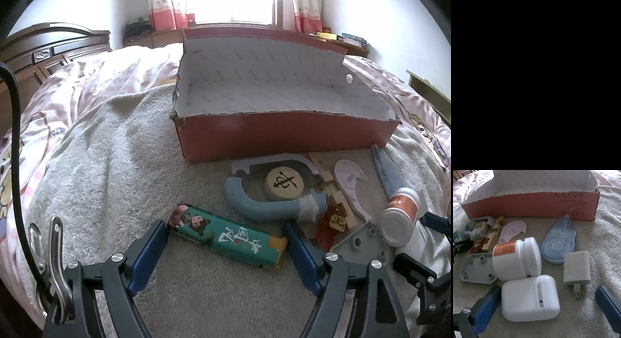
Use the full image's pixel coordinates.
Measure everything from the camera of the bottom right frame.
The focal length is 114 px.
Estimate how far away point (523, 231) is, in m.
0.165
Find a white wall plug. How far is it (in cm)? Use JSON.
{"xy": [577, 270], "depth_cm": 10.3}
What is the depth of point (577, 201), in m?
0.143
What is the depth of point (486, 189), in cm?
25.4
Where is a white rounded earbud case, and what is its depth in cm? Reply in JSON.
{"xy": [530, 300], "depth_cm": 8.9}
